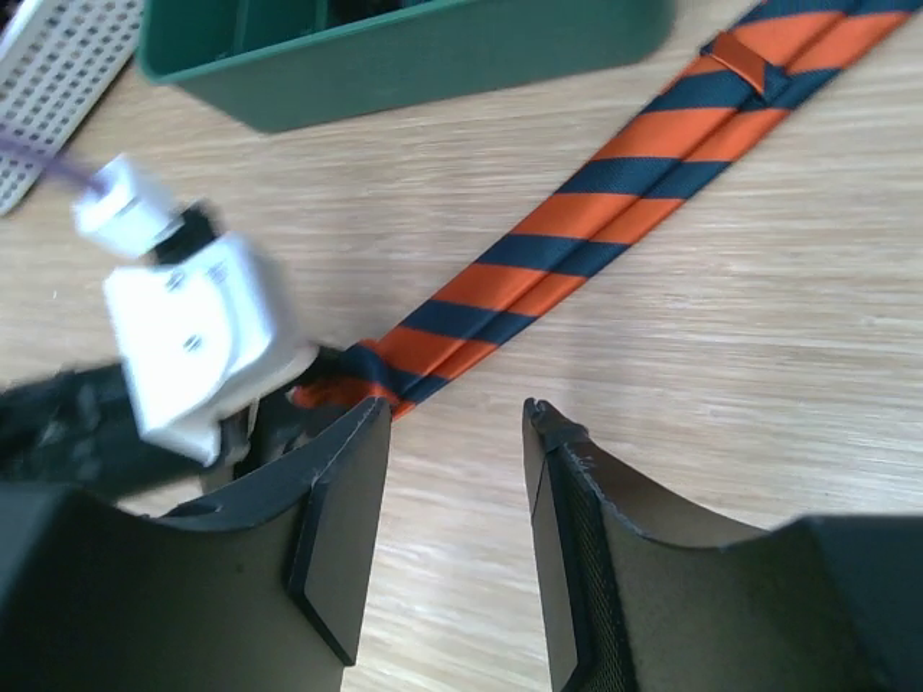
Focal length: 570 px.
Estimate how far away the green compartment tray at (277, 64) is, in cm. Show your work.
Physical size ≈ 26.5 cm
Edges: (142, 66), (609, 66)
Apparent size = 609 − 142 = 467 px
Distance = focal length × physical size / apparent size = 570 × 26.5 / 467 = 32.3 cm
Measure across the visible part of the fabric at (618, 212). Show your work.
Physical size ≈ 4.5 cm
Edges: (581, 167), (640, 238)
Apparent size = √((640 − 581)² + (238 − 167)²) = 92 px
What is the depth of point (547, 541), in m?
0.113
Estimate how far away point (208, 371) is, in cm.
15.5
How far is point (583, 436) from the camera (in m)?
0.115
